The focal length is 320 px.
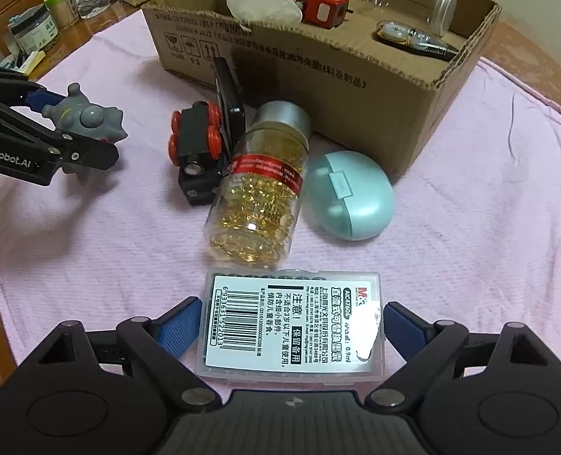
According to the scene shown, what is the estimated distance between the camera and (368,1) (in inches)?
11.38

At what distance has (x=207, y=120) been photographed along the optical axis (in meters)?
0.180

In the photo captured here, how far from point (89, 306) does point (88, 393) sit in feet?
0.493

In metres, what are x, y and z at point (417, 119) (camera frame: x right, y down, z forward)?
(0.071, -0.057, 0.150)

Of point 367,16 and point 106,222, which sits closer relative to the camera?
point 106,222

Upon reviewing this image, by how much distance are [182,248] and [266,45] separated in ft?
0.444

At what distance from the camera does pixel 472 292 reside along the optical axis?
0.163m

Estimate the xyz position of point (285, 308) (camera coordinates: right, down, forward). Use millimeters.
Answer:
(2, 34, 131)

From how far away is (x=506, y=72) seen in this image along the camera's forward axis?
25.6 centimetres

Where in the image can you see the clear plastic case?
(294, 328)

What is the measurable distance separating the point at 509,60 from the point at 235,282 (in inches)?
15.80

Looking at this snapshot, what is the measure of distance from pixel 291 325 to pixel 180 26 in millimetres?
227

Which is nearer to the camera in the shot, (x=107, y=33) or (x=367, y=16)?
(x=367, y=16)

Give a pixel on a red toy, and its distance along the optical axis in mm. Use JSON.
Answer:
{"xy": [321, 8], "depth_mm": 248}

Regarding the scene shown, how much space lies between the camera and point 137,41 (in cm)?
31.5

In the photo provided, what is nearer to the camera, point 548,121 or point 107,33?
point 548,121

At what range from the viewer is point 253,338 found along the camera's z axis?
12.5 cm

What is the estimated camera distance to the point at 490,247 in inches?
6.86

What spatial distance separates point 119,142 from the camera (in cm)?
23.6
